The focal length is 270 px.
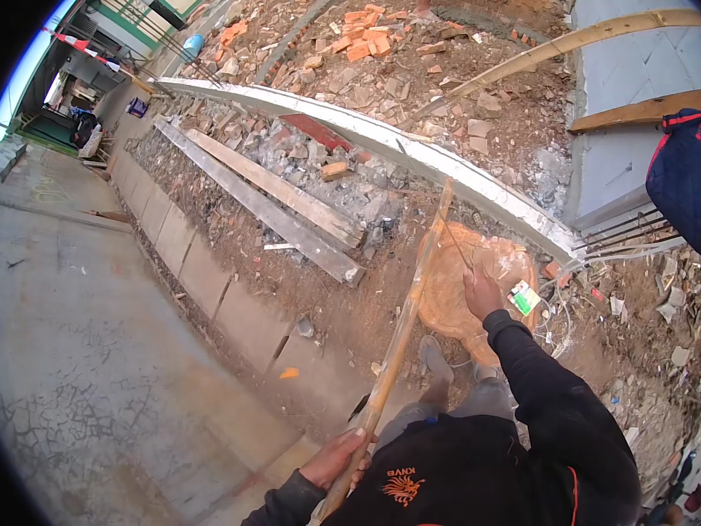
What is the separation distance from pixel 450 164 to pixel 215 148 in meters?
1.824

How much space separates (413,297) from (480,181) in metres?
0.726

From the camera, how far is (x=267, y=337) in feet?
5.472

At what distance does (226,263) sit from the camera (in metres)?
1.805

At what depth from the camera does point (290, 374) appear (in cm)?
156.2

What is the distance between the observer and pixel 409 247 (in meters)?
1.311

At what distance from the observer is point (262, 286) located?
167.4 centimetres

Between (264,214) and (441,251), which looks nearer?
(441,251)

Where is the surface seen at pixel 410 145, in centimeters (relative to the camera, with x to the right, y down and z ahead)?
(25.6, -52.1, 109.2)

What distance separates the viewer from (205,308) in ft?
6.025

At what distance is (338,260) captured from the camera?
4.353 ft

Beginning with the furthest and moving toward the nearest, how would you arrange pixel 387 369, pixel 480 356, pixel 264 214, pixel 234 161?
1. pixel 234 161
2. pixel 264 214
3. pixel 480 356
4. pixel 387 369

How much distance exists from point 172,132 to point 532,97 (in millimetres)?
3347

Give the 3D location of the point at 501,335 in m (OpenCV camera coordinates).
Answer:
(0.278, 0.134, 0.430)

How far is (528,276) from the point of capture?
629 millimetres

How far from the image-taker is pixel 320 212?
1.398m

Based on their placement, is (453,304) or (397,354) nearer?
(397,354)

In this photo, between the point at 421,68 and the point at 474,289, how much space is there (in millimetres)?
1402

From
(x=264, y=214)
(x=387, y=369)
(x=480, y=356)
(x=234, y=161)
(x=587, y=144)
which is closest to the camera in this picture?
(x=387, y=369)

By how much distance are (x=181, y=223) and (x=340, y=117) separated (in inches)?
67.32

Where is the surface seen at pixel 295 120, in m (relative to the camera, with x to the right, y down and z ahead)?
(-0.317, -0.775, 1.301)

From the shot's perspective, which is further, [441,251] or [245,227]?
[245,227]

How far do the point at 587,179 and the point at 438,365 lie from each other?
1126mm
